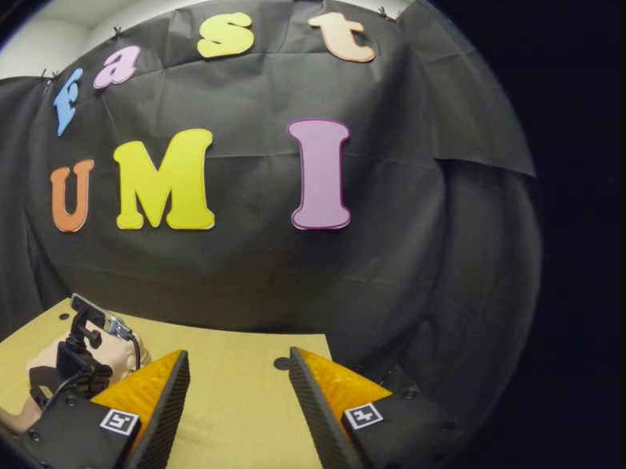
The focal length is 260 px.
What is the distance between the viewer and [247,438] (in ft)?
1.211

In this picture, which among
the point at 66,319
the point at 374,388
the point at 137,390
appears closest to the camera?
the point at 137,390

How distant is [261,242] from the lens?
0.713 meters

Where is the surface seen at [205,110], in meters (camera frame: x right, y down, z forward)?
(-0.275, -0.419, 0.641)

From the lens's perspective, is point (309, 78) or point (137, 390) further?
point (309, 78)

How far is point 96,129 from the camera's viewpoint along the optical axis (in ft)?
2.018

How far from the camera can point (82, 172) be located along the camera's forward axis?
62.0 cm

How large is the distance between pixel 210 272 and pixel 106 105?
2.556 feet

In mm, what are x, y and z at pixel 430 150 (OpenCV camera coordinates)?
(395, -305, 750)

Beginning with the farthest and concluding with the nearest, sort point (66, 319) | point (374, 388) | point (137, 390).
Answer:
point (66, 319) > point (374, 388) > point (137, 390)

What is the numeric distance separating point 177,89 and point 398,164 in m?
0.702

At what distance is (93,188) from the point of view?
2.124 ft

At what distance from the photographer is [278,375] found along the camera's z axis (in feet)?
1.957

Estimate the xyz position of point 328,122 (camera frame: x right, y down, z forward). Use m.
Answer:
(0.065, -0.349, 0.676)

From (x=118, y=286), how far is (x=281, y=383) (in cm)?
65.8

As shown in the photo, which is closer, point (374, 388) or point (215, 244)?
point (374, 388)

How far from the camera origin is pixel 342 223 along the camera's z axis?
0.728 metres

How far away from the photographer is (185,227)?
69.0 centimetres

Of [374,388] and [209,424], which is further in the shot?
[209,424]

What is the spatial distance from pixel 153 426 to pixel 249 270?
0.686 metres

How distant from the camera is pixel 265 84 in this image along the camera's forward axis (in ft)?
2.120

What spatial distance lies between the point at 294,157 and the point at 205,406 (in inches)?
29.08

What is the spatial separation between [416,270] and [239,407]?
671 millimetres
